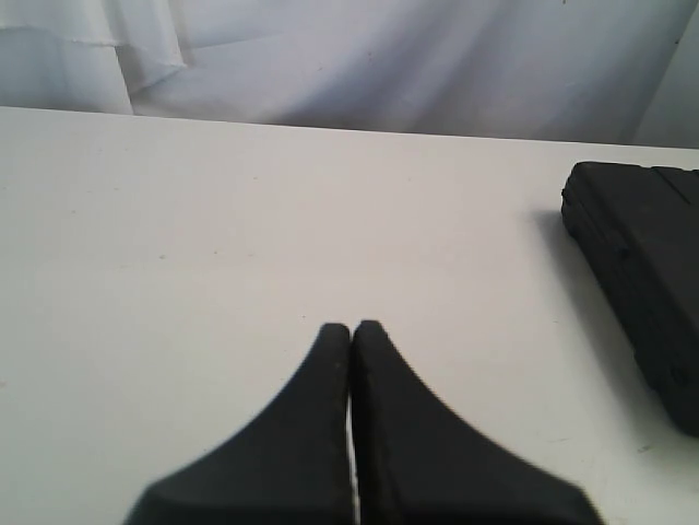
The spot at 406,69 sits 834 millimeters from the camera.
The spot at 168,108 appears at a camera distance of 874 millimeters.
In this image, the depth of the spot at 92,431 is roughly 307 millimeters.
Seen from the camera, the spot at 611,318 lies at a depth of 406 millimeters.
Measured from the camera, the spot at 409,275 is 439 millimeters away.
